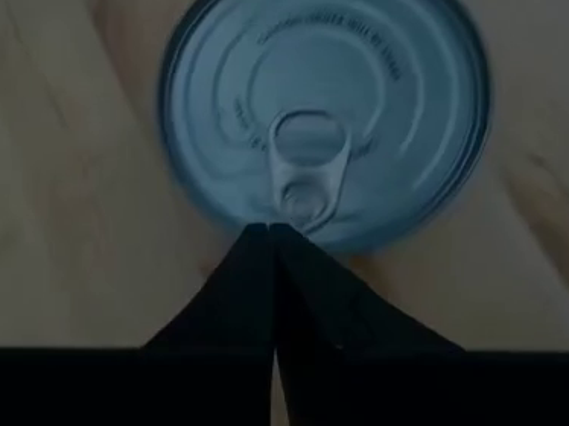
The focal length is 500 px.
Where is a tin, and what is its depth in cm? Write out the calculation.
Position in the image: (324, 113)
Opposite edges: (164, 58), (486, 129)
Span in the image = sqrt((486 - 164)**2 + (129 - 58)**2) = 330 px
True span ~ 8.6 cm
Depth = focal length * true span / span in the image = 500 * 8.6 / 330 = 13.0 cm
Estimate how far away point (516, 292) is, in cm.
13.2
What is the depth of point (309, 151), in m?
0.12
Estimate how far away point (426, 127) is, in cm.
12.3
